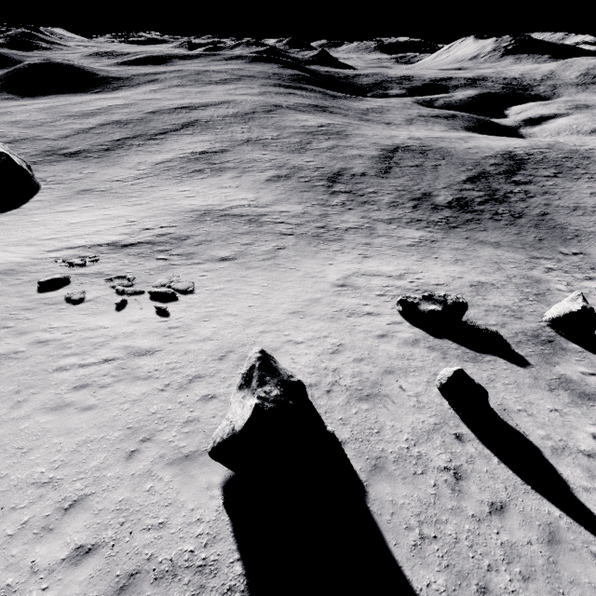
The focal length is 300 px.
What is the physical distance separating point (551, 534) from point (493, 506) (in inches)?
49.4

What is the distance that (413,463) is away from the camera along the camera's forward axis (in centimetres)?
808

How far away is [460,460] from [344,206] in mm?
28642

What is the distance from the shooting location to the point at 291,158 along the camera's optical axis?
45594 mm

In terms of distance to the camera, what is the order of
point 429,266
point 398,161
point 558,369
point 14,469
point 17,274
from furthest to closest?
point 398,161, point 429,266, point 17,274, point 558,369, point 14,469

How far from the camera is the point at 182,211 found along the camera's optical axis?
27.6 m

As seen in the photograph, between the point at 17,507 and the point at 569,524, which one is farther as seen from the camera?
the point at 569,524

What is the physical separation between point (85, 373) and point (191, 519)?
6186 millimetres

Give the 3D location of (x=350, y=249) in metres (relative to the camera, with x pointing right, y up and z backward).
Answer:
(4.23, 3.93, -23.94)

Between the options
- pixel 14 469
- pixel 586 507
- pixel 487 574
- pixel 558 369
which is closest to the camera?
pixel 487 574

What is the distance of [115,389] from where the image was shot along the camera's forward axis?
9.30 metres

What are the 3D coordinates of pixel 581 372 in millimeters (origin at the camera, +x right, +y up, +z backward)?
(12757, -3373, -13406)

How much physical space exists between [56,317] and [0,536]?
29.4ft

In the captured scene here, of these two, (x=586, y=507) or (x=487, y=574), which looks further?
(x=586, y=507)

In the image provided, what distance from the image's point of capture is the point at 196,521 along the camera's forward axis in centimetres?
642

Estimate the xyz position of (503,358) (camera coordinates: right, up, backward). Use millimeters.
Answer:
(9340, -2732, -13555)

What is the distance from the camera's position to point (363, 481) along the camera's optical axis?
750cm

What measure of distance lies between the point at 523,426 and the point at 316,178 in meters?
36.0

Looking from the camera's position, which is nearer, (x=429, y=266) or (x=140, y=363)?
(x=140, y=363)

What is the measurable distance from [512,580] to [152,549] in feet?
24.2

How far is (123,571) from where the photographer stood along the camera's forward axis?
18.5 feet

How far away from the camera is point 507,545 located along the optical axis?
263 inches

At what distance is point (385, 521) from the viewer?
679 centimetres
